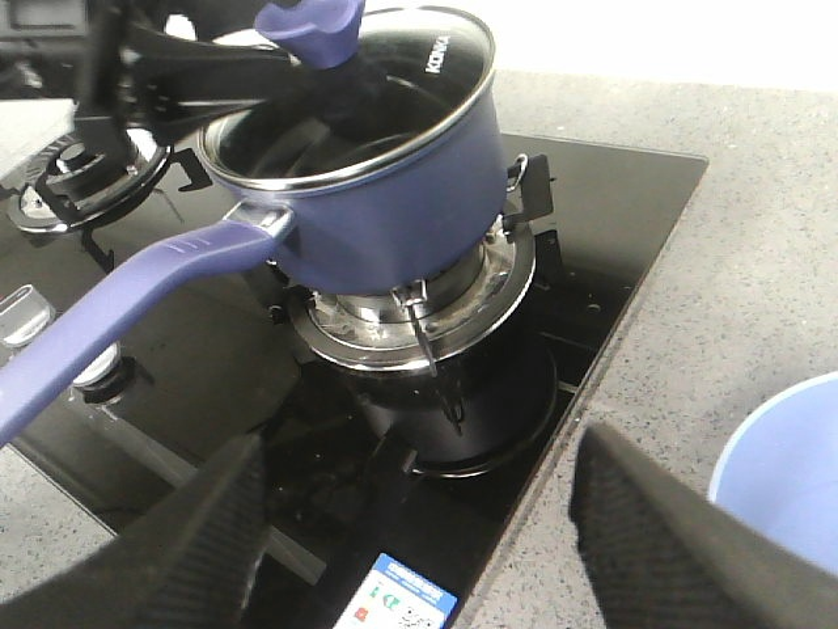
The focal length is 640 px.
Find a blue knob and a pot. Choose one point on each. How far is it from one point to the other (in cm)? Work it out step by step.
Blue knob: at (318, 29), depth ≈ 29.7 cm
Pot: at (385, 167), depth ≈ 29.1 cm
Gap across the image ≈ 7.1 cm
Depth gap = 29.7 - 29.1 = 0.6 cm
Total distance = sqrt(gap across the image^2 + depth gap^2) = sqrt(7.1^2 + 0.6^2) = 7.1 cm
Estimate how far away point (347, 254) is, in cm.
32.9
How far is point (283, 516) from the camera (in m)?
0.353
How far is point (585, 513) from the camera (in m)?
0.109
